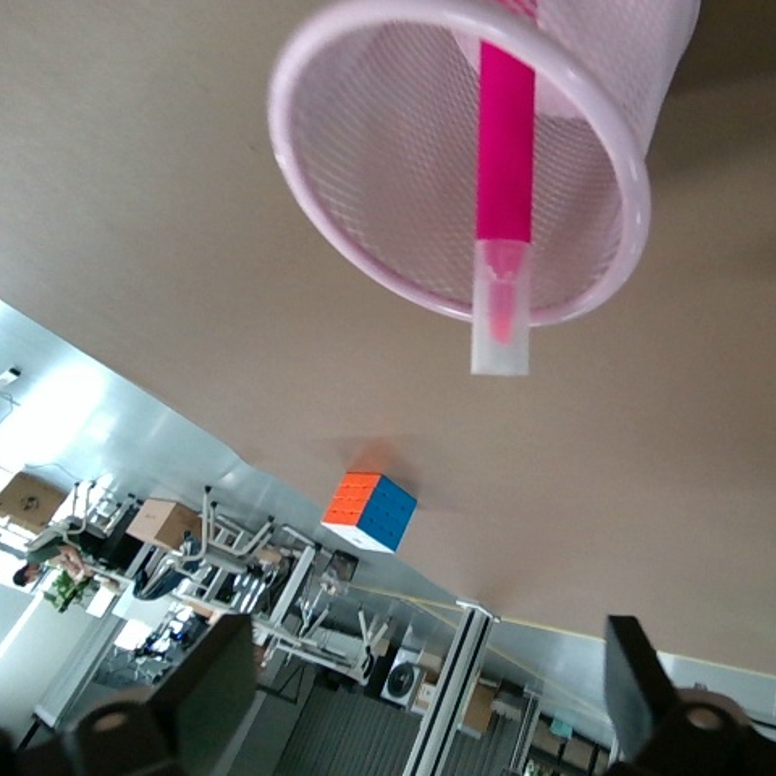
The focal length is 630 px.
range to the light pink cup at pixel (371, 210) ... 17.6 cm
gripper line to the light pink cup at pixel (371, 210), vertical (wrist cam) ... 11.3 cm up
jaw alignment to the pink marker at pixel (503, 146) ... 1.8 cm to the right / 12.3 cm up
